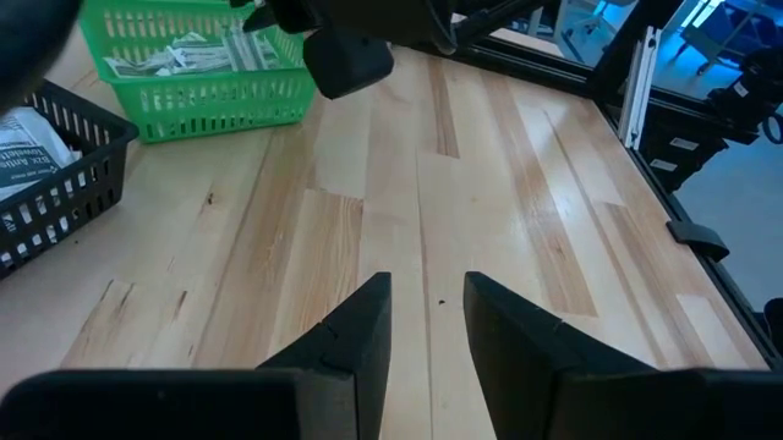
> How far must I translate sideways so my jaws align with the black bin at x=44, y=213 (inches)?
About 7.0in to the left.
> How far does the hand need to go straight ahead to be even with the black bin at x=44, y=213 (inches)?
About 3.2in.
